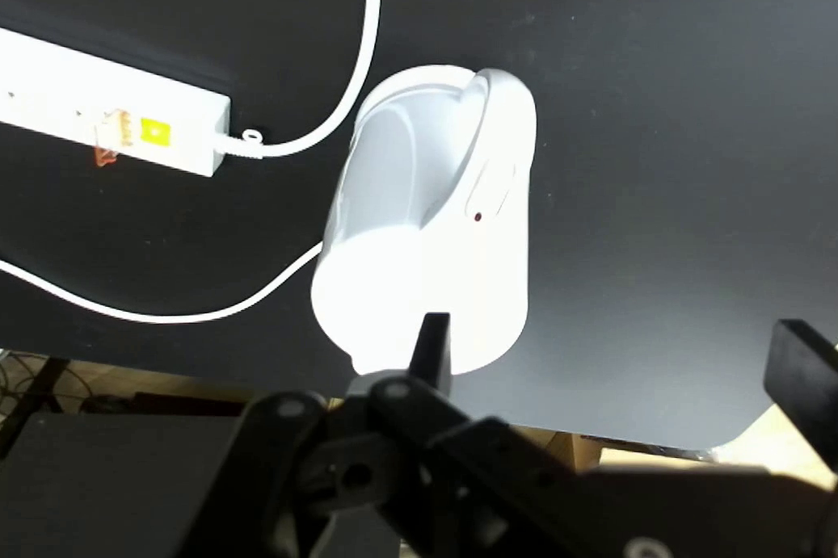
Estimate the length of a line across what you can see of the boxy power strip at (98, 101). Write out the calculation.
True size ~ 6.1 cm
Opposite edges: (86, 145), (111, 61)
Size in the image = sqrt((111 - 86)**2 + (145 - 61)**2) = 88 px
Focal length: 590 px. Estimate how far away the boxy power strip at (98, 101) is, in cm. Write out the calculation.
Depth = focal length * true size / size in the image = 590 * 6.1 / 88 = 40.9 cm
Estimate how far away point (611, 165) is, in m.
0.478
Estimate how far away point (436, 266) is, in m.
0.310
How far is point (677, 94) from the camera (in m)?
0.435
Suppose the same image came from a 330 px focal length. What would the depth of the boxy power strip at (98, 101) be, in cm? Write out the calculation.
Depth = focal length * true size / size in the image = 330 * 6.1 / 88 = 22.9 cm
